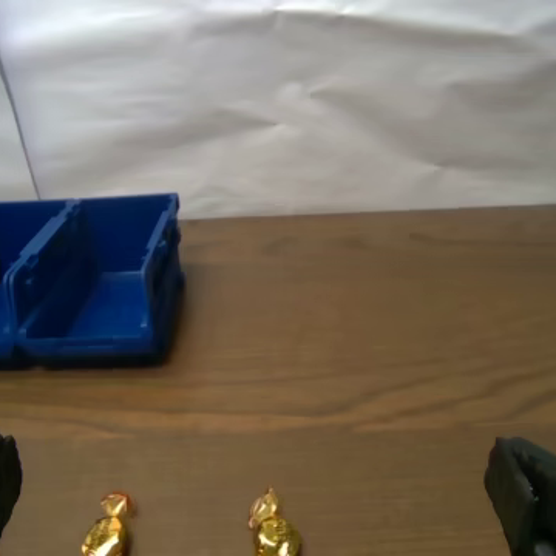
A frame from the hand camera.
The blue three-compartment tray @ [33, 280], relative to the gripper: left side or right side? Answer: Left.
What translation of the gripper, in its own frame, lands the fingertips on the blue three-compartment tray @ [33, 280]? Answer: Left by 6.6 inches; down by 3.8 inches; forward by 9.6 inches.
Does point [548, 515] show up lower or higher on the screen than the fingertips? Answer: Lower.
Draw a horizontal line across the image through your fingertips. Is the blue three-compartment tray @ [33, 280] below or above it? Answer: Above.
